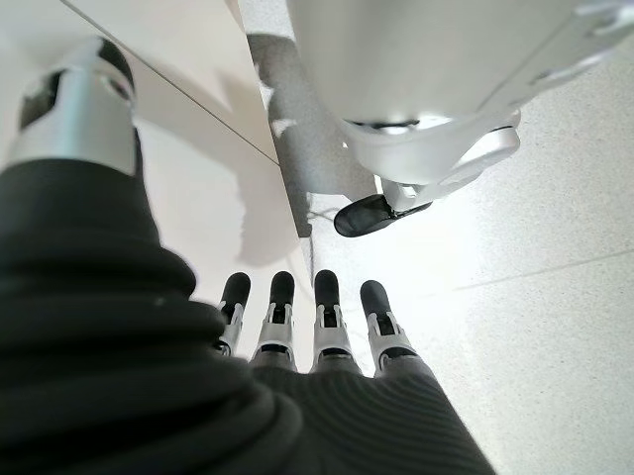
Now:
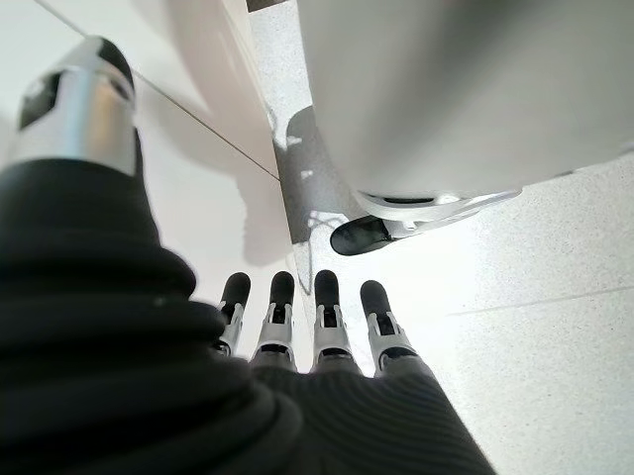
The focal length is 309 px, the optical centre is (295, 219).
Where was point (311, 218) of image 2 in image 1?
[313, 202]
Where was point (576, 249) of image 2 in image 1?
[581, 215]
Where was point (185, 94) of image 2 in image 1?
[179, 73]
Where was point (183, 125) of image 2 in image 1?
[179, 103]
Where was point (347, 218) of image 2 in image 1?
[349, 199]
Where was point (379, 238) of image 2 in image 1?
[383, 217]
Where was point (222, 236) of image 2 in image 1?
[226, 214]
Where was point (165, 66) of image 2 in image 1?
[157, 43]
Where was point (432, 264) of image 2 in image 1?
[437, 240]
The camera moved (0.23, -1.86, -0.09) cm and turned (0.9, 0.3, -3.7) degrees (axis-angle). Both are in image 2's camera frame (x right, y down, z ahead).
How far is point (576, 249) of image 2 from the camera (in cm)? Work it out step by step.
Match in image 1: (581, 215)
Lens distortion: too large to triangulate
Estimated depth ≈ 54.5 cm
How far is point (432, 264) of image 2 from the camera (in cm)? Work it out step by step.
Match in image 1: (437, 240)
Lens distortion: small
With the camera's turn undone = (437, 240) rotated by (-0.9, -0.3, 3.7) degrees = (433, 254)
Parallax in y = 254 - 264 = -10 px
Pixels from centre = 254 - 219 = 35 px
Depth = (focal length · move down - pixels from centre · move ahead) / parallax = (309 · (-1.86) - 35 · (-0.09)) / (-10) = (-574.74 - (-3.15)) / (-10) = -571.59 / (-10) = 57.2 cm
